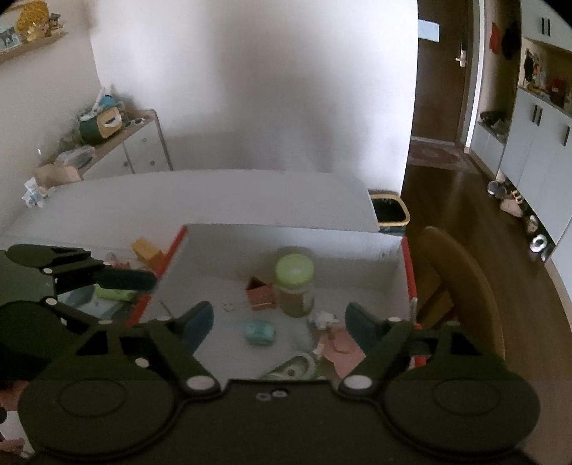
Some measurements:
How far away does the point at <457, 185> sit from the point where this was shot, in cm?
It's roughly 195.9 cm from the lens.

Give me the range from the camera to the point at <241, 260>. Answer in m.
That's 0.360 m.

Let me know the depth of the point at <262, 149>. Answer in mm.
Its depth is about 1303 mm.

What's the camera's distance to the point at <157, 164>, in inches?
The camera is 50.6 in from the point at <157, 164>.

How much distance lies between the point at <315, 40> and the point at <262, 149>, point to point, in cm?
I'd say 61.8 cm.

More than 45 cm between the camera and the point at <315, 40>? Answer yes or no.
Yes.

